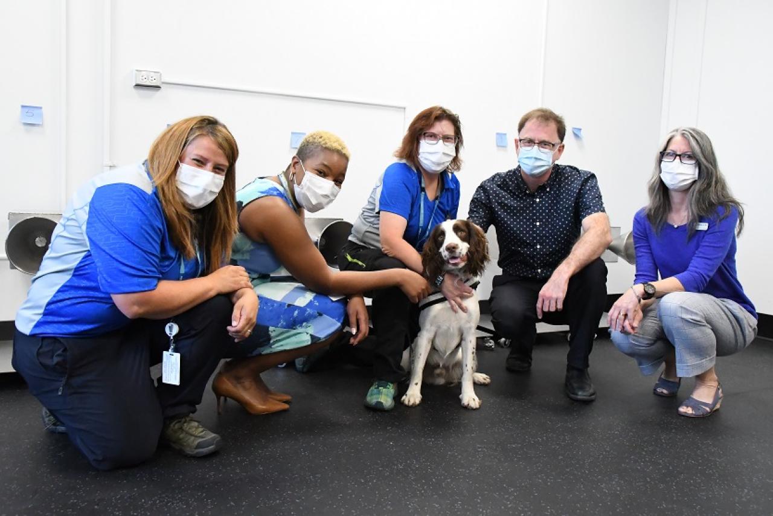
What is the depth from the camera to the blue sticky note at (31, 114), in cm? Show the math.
Edges: (19, 115), (43, 115)
True span parallel to the image plane: about 11.2 cm
Span in pixels = 43 - 19 = 24 px
Focal length: about 570 px
Distance = focal length * true span / span in pixels = 570 * 11.2 / 24 = 266.0 cm
